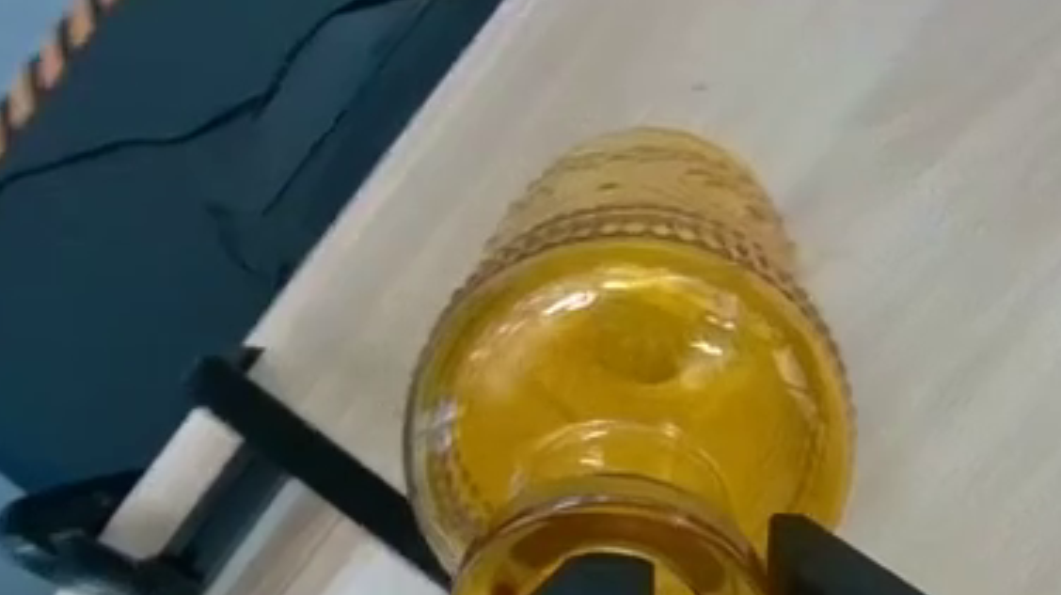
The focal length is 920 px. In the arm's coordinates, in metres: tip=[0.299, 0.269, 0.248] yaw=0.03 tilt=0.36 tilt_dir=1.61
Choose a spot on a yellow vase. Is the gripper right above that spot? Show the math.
Yellow vase: at (627, 413)
Where the gripper would land: (722, 555)
Offset right in the picture ≈ -0.011 m
Offset up in the picture ≈ 0.017 m
Picture right, in the arm's axes = (cos(yaw), sin(yaw)) = (cos(0.03), sin(0.03)) = (1.000, 0.030)
Picture up, in the arm's axes = (-sin(yaw), cos(yaw)) = (-0.030, 1.000)
Move = offset right × picture right + offset up × picture up = -0.011 × (1.000, 0.030) + 0.017 × (-0.030, 1.000) = (-0.012, 0.017) m
Target = tip + move = (0.299, 0.269) + (-0.012, 0.017) = (0.287, 0.286) m
Distance to move = √((-0.012)² + 0.017²) = 0.021 m
Lined up (within 0.02 m)? 0.021 ≥ 0.02, so no
